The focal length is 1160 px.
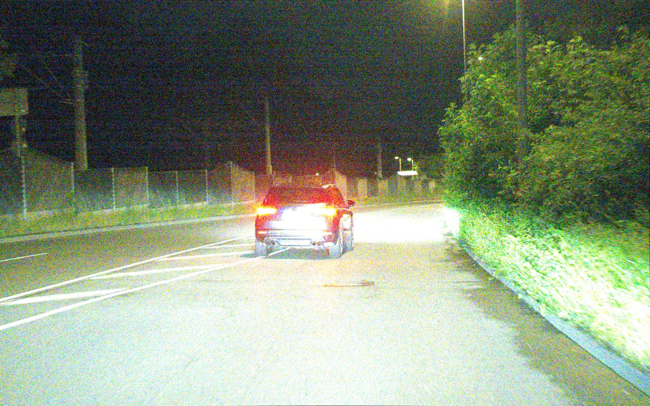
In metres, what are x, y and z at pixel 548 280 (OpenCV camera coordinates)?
(2.46, 0.89, 12.61)

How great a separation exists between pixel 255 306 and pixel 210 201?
130 feet

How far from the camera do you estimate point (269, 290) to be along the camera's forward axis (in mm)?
17095

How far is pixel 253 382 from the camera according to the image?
9217 mm

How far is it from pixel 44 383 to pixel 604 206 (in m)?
9.00

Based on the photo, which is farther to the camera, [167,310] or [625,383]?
[167,310]

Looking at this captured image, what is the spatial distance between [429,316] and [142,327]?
3.54 meters

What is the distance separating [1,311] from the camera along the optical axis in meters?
14.1

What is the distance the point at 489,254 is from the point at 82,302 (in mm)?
9248

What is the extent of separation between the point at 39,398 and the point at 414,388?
112 inches

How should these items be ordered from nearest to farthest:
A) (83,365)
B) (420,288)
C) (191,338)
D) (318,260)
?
(83,365), (191,338), (420,288), (318,260)

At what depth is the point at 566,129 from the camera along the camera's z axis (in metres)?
20.2

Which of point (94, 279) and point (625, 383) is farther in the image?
point (94, 279)

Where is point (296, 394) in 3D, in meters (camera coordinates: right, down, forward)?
(-0.20, 1.46, 8.69)

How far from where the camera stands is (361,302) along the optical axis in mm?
15389

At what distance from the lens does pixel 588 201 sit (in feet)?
51.5

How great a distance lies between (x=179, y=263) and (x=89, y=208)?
1786 centimetres

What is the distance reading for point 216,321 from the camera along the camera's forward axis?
1312cm

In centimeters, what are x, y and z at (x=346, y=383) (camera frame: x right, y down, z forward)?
(19, 146, 922)

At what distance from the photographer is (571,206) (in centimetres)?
1575

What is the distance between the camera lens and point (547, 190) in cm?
1697

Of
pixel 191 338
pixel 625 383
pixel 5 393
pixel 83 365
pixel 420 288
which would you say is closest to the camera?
pixel 5 393

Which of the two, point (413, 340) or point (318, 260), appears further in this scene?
point (318, 260)
